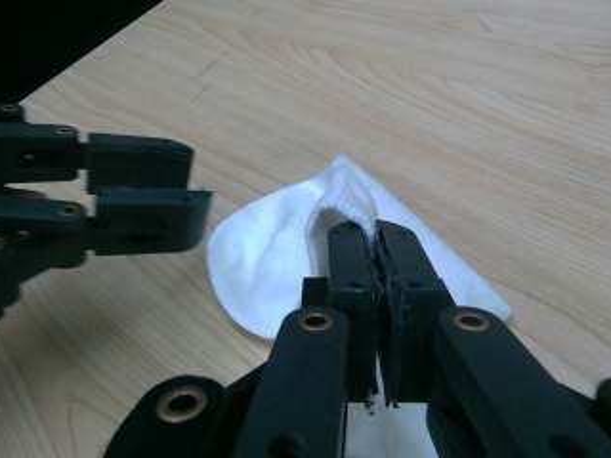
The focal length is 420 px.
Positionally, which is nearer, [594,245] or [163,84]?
[594,245]

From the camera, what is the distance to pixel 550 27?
22.2cm

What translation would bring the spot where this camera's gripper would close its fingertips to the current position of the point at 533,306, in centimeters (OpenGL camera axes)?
(6.4, -2.1, -2.8)

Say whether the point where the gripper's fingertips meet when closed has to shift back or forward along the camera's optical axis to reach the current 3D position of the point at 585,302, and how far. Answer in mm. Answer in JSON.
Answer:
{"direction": "forward", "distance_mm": 23}

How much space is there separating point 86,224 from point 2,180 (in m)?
0.052

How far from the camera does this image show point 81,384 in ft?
0.583

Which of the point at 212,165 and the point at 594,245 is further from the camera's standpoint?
the point at 212,165

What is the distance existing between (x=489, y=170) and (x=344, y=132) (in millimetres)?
78

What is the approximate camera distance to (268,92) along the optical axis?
0.263 metres

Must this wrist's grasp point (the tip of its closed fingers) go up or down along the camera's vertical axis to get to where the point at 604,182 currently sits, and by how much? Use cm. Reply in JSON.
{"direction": "up", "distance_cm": 2.5}

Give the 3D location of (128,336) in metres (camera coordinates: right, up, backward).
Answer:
(-0.076, -0.047, -0.185)

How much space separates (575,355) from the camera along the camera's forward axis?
12.7cm

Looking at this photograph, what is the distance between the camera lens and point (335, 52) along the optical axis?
0.268 metres

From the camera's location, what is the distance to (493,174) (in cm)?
17.6

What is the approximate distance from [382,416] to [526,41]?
8.42 inches

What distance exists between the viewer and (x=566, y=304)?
0.136m

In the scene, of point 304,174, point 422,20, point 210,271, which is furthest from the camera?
point 422,20

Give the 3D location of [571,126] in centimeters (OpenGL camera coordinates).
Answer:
(12.0, 4.6, -17.8)

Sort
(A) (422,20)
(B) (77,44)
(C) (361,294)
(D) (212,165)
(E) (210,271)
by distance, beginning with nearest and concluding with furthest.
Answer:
(C) (361,294), (E) (210,271), (D) (212,165), (A) (422,20), (B) (77,44)

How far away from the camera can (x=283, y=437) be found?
0.159 feet

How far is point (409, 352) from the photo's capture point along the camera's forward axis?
0.249 feet

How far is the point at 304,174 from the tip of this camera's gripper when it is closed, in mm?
106

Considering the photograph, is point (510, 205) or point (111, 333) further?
point (111, 333)

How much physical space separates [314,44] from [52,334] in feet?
0.750

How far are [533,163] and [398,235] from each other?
0.369ft

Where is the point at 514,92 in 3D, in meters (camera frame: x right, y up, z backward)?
(0.105, 0.069, -0.201)

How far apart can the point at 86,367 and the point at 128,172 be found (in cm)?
8.5
